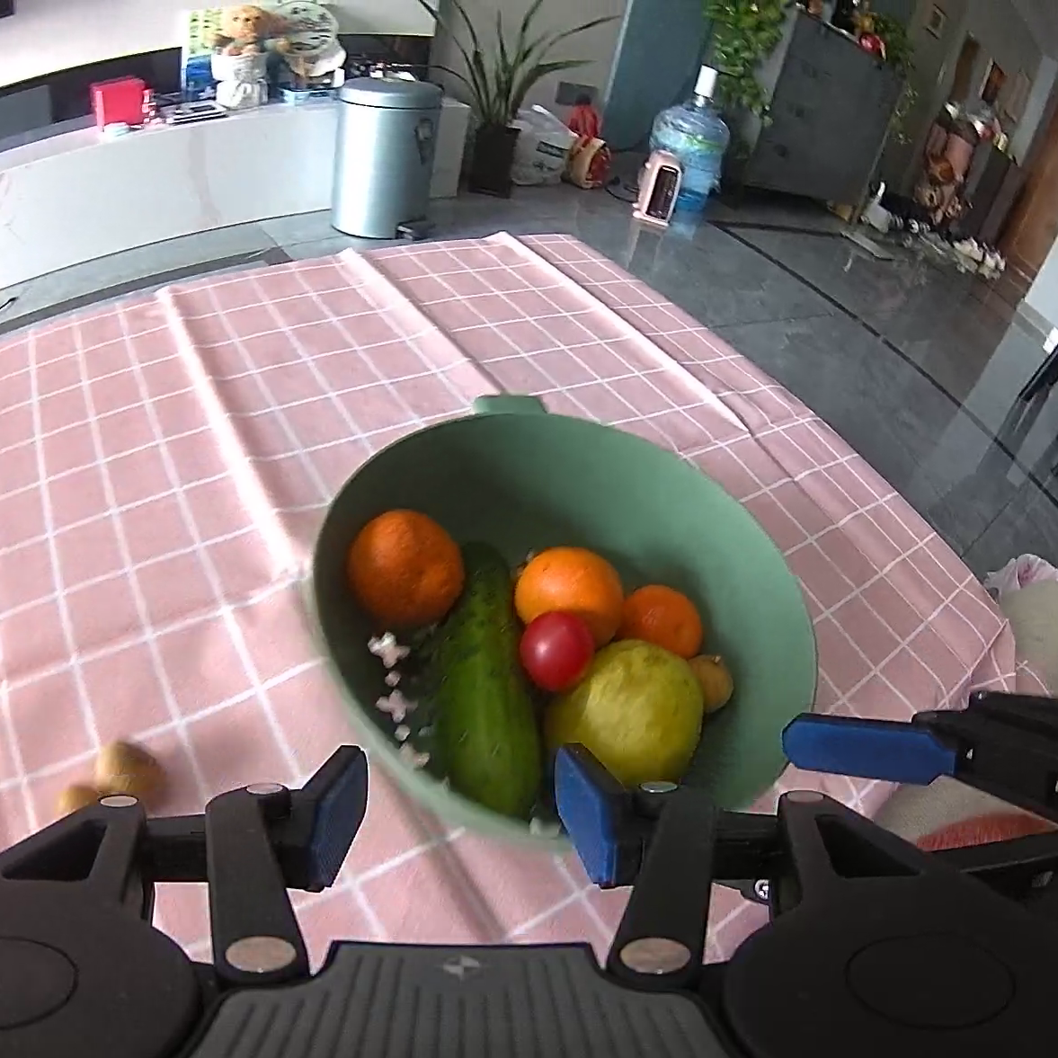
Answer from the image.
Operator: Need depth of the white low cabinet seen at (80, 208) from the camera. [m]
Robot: 1.182 m
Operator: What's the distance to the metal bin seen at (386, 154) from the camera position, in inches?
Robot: 51.2 in
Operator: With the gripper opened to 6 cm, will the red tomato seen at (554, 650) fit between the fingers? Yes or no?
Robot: yes
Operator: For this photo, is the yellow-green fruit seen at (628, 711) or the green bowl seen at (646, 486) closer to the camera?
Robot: the yellow-green fruit
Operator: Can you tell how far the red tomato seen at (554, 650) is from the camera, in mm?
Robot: 237 mm
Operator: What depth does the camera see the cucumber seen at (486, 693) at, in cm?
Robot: 22.4 cm
